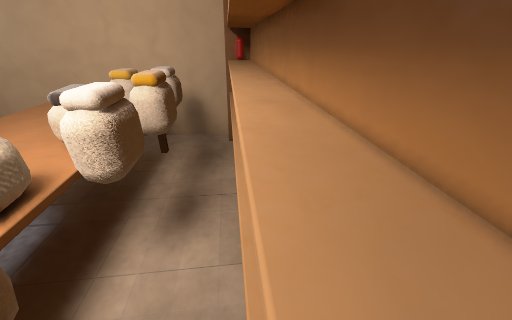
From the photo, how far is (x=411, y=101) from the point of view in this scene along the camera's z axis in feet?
1.36

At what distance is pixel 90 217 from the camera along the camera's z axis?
2.08 metres

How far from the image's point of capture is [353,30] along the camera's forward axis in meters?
0.59

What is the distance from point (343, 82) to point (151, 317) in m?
1.69

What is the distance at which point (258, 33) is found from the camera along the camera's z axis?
228.9 cm

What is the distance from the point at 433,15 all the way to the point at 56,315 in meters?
2.21

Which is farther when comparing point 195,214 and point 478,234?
point 195,214

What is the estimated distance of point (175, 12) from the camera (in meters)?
3.10

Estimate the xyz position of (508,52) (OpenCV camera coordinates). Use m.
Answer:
(0.322, -0.137, 0.269)

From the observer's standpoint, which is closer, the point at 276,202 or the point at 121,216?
the point at 276,202

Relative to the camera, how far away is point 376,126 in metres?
0.52

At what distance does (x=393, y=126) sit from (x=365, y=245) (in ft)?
1.04

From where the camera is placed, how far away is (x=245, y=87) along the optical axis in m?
1.18

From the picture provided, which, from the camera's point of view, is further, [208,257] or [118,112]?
[208,257]

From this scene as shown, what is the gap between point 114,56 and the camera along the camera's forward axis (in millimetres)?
3269

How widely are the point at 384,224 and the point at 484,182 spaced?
0.16m

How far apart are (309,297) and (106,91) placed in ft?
4.28

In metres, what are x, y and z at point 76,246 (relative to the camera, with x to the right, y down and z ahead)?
(-1.514, 0.730, 1.783)

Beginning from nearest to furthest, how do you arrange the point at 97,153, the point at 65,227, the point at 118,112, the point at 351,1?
the point at 351,1, the point at 97,153, the point at 118,112, the point at 65,227

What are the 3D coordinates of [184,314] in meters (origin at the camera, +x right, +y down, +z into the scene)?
(-0.458, 0.990, 1.354)

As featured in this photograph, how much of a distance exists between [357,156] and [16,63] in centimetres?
487.4

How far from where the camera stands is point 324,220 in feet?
0.97

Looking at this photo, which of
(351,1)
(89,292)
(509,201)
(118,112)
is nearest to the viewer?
(509,201)
